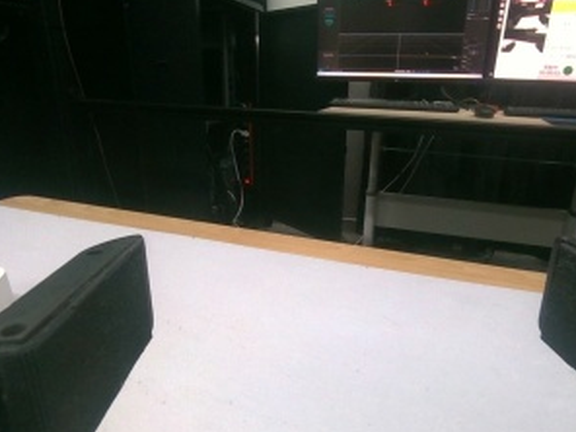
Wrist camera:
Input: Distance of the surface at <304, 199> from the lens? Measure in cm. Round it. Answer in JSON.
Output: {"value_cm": 233}
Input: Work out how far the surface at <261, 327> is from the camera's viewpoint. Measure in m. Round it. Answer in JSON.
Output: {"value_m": 0.32}
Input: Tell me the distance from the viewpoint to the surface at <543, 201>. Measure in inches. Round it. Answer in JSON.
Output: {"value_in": 78}
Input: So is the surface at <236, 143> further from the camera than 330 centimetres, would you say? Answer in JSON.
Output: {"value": false}
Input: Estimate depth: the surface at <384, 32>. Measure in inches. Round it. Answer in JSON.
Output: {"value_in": 64}
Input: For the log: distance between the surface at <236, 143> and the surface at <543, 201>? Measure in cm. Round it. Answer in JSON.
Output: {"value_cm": 155}
